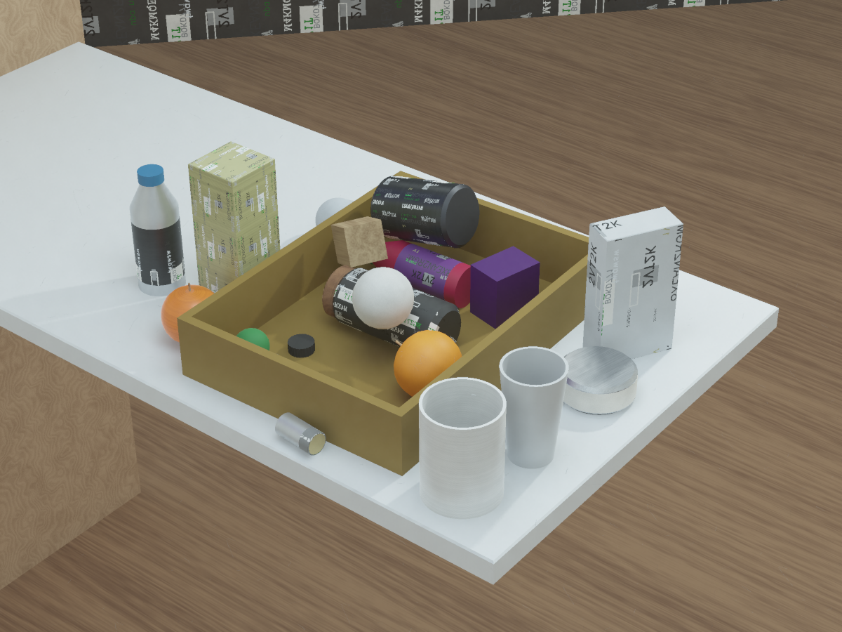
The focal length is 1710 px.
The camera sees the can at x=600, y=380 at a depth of 180 cm.
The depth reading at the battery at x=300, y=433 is 175 cm.
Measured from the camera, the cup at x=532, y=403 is 168 cm away.
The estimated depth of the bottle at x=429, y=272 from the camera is 196 cm.
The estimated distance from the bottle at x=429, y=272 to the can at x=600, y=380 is 27 cm.
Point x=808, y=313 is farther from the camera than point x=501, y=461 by 191 cm.
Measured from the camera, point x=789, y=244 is 380 cm away.
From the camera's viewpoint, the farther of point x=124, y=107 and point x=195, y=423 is point x=124, y=107.
